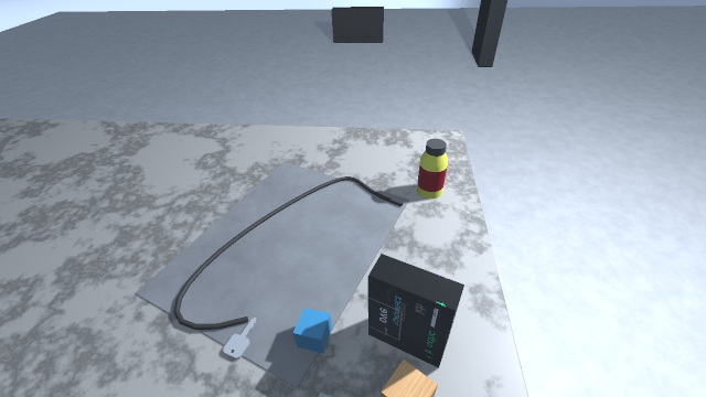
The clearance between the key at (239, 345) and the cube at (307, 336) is 54 millimetres.
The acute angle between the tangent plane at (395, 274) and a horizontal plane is 0°.
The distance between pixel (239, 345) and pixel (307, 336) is 84 millimetres.
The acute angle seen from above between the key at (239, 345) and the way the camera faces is 25°.
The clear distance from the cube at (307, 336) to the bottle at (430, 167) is 269 millimetres.
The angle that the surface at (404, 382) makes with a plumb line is 90°.
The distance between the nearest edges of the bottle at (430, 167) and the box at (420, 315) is 226 millimetres.
